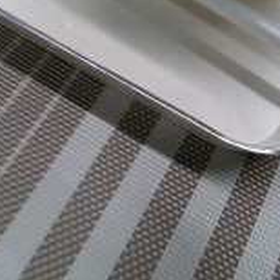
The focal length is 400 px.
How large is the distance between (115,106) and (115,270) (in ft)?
0.184

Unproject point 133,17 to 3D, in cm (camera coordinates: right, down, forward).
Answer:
(-0.3, -4.9, 15.8)

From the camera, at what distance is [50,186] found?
0.127 metres

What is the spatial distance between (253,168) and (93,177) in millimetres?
58

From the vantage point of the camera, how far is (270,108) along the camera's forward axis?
0.157 metres

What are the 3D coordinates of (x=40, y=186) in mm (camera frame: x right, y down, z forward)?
(-32, 15, 126)

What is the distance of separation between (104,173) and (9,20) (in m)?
0.060

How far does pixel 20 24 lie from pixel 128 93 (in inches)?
1.68

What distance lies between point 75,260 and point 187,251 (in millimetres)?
36

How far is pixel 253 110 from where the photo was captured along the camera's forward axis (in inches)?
6.12

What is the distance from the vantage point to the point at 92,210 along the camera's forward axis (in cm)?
12.7

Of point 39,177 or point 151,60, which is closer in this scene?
point 39,177

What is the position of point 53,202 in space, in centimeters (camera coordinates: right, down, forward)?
(-2.8, 2.0, 12.5)

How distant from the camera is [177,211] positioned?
13.5 centimetres

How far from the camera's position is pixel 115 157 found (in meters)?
0.136

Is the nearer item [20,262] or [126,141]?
[20,262]

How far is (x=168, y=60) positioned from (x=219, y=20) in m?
0.032

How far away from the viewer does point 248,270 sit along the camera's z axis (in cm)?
13.4

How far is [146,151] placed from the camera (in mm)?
140

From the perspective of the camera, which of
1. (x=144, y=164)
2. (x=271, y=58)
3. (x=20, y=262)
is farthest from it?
(x=271, y=58)

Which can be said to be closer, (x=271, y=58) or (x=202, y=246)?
(x=202, y=246)

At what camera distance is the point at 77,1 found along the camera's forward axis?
15.4cm

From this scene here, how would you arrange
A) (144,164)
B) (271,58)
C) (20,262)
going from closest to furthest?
(20,262), (144,164), (271,58)
